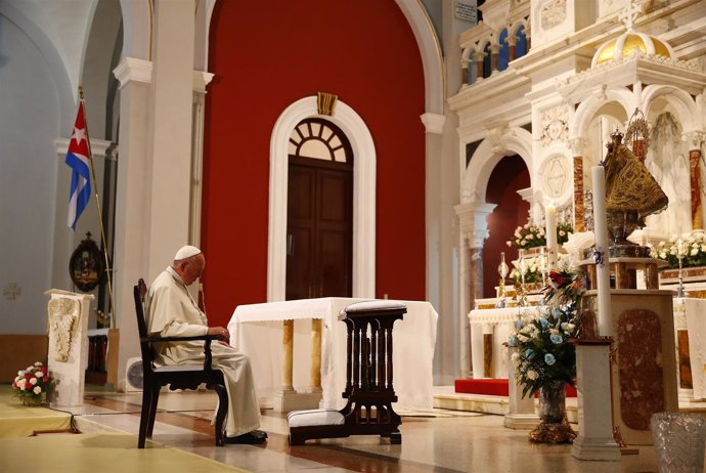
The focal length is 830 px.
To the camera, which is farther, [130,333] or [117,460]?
[130,333]

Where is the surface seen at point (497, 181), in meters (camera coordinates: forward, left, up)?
(13.05, -2.28, 0.86)

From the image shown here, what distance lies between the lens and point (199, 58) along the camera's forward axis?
35.3ft

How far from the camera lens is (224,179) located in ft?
35.7

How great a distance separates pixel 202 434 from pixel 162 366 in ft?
2.28

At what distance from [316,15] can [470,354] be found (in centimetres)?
536

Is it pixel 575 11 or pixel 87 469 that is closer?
pixel 87 469

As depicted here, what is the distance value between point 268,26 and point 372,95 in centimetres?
187

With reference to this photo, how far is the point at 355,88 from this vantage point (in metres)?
12.1

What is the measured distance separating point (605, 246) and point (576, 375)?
74 centimetres

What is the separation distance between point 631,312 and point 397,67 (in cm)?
844

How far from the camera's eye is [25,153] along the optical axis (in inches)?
554

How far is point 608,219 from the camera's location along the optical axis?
5.07 meters

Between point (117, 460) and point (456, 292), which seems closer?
point (117, 460)

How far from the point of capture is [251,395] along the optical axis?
16.3ft

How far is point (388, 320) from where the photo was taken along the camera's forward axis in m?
5.27

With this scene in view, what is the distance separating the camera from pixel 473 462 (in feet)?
13.4

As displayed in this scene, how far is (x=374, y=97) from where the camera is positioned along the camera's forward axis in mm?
12273

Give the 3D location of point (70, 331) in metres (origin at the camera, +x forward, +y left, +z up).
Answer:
(7.27, 2.48, -0.83)

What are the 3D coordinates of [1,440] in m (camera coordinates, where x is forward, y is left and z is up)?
(5.11, 2.17, -1.26)

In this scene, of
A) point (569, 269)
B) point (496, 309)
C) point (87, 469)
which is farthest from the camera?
point (496, 309)

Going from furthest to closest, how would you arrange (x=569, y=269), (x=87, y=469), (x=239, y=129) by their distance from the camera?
1. (x=239, y=129)
2. (x=569, y=269)
3. (x=87, y=469)

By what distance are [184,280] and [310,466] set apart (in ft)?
5.78
